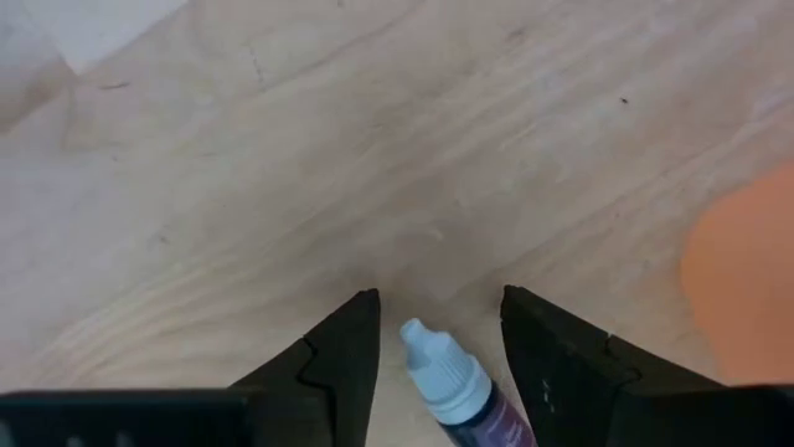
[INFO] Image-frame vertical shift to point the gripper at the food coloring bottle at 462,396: Down.
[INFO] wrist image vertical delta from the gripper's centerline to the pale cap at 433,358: Down: 1 centimeter.
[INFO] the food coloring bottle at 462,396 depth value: 10 centimeters.
